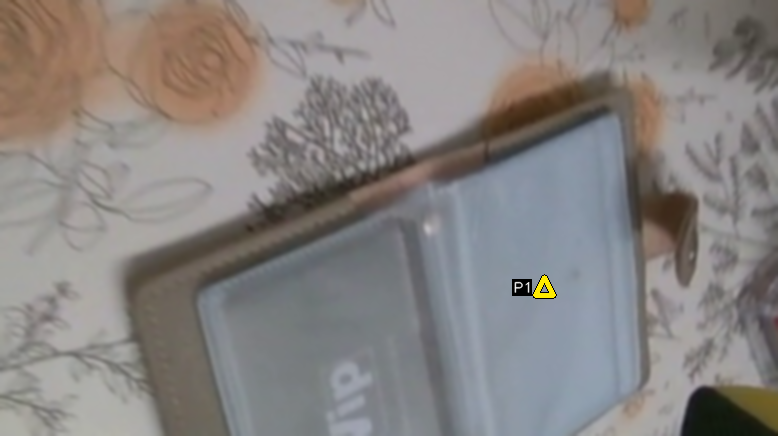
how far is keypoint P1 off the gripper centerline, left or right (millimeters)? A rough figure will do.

About 65 mm right.

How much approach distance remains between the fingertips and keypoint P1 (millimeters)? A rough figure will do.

121 mm forward.

